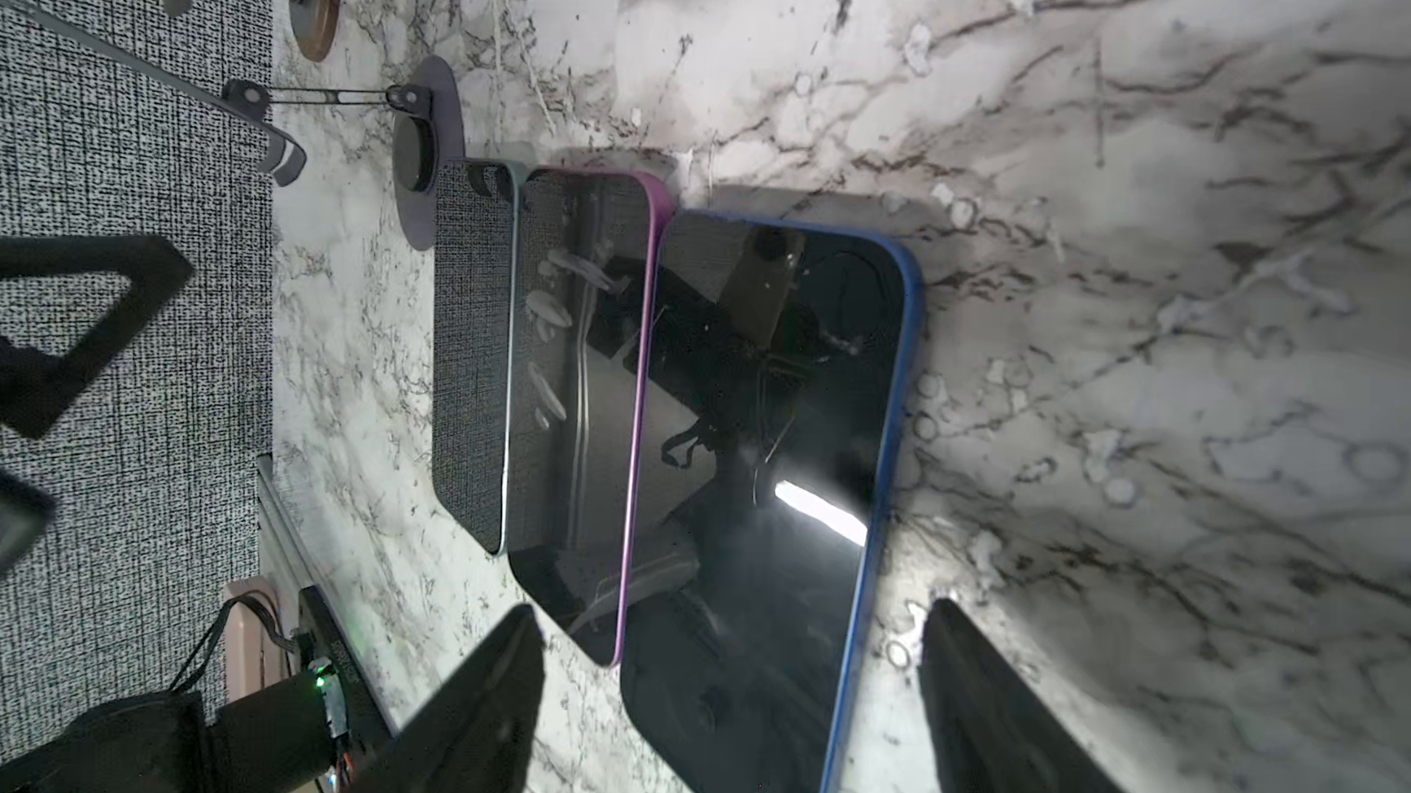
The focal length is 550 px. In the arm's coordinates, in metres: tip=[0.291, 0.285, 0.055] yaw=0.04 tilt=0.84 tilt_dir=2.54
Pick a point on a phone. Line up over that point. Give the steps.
Phone: at (790, 307)
Spot straight below the gripper: (818, 571)
Gap right in the picture ≈ -0.006 m
Gap up in the picture ≈ 0.054 m
Picture right, in the arm's axes = (cos(yaw), sin(yaw)) = (cos(0.04), sin(0.04)) = (0.999, 0.040)
Picture up, in the arm's axes = (-sin(yaw), cos(yaw)) = (-0.040, 0.999)
Move = gap right × picture right + gap up × picture up = -0.006 × (0.999, 0.040) + 0.054 × (-0.040, 0.999) = (-0.008, 0.054) m
Target = tip + move = (0.291, 0.285) + (-0.008, 0.054) = (0.283, 0.339) m
Distance to move = √((-0.008)² + 0.054²) = 0.055 m
Lined up before the move (within 0.02 m)? 0.055 ≥ 0.02, so no
